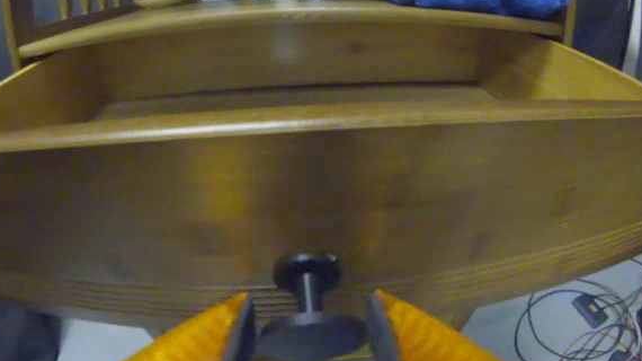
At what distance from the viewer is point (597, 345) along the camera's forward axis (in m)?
0.485

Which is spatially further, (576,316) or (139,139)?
(576,316)

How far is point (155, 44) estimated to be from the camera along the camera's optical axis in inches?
15.49

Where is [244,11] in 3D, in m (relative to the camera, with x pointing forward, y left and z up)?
(0.273, 0.063, 0.160)

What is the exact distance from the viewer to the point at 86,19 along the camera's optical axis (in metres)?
0.374

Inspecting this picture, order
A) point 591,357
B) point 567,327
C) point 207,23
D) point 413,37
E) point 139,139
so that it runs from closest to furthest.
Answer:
1. point 139,139
2. point 207,23
3. point 413,37
4. point 591,357
5. point 567,327

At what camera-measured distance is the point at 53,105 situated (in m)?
0.299

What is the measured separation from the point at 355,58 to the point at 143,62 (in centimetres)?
26.8

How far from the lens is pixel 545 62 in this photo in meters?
0.296

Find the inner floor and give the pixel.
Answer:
(294,100)

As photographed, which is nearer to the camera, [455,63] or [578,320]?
[455,63]

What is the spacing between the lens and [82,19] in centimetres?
36.6

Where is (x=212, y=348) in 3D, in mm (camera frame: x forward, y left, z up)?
(101, 33, -60)

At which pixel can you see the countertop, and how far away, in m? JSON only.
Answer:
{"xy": [284, 10], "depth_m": 0.268}

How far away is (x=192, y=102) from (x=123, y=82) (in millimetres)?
105

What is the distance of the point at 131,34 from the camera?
0.267m

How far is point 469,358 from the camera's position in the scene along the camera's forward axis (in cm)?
9.1

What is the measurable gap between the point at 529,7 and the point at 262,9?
24.1 centimetres

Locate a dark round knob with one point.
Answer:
(312, 333)

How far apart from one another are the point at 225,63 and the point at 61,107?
8.10 inches
